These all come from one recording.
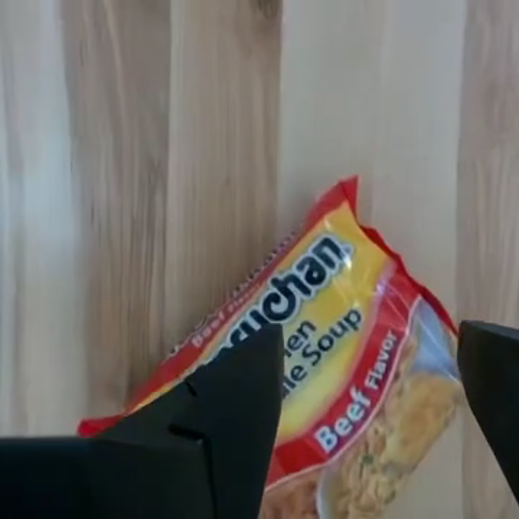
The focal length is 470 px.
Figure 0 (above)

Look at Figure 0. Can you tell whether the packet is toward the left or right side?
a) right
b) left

a

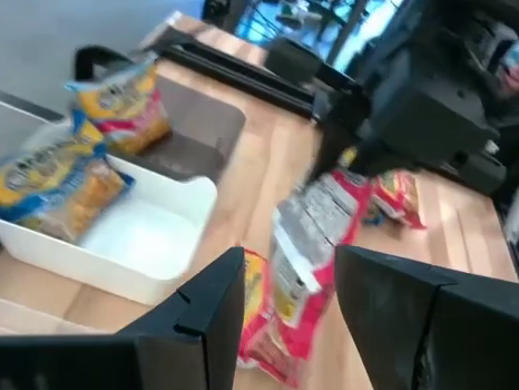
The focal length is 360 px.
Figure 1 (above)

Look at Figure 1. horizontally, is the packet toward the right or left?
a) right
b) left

b

